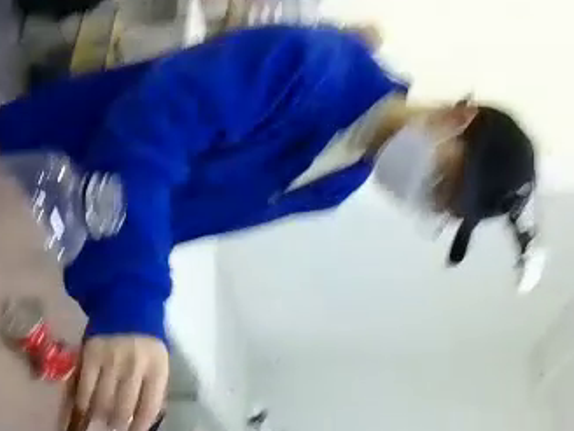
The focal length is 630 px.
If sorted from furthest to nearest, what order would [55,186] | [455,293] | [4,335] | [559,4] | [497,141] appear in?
[455,293] > [559,4] > [497,141] > [4,335] > [55,186]

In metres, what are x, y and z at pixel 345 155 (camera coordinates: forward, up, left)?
(0.893, 0.086, -0.083)

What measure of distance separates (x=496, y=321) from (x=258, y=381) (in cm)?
147.0

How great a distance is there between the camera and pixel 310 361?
12.348 ft

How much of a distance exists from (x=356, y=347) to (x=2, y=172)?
3354 mm

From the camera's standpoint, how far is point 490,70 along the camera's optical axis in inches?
87.06

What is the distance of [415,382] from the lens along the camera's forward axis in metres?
3.585

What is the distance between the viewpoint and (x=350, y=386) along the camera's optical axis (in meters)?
3.652

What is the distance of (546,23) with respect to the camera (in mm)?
2014

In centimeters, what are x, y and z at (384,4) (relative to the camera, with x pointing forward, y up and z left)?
(207.1, 72.1, -33.1)

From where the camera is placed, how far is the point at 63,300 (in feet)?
2.778

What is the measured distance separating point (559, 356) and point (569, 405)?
11.16 inches

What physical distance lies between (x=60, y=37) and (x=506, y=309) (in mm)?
2508

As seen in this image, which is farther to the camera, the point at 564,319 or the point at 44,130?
the point at 564,319

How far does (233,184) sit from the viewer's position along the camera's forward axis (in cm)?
87.8

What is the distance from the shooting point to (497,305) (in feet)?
10.396

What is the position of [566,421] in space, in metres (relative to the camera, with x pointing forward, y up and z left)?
(3.063, -1.058, -1.519)

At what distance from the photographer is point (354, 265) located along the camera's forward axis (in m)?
2.998

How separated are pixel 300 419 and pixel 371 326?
0.743 meters

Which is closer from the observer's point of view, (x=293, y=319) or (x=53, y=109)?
(x=53, y=109)

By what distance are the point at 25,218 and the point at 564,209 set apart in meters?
2.551

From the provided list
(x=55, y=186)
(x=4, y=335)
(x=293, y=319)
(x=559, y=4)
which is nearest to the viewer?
(x=55, y=186)

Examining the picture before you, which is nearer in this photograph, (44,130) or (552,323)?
(44,130)
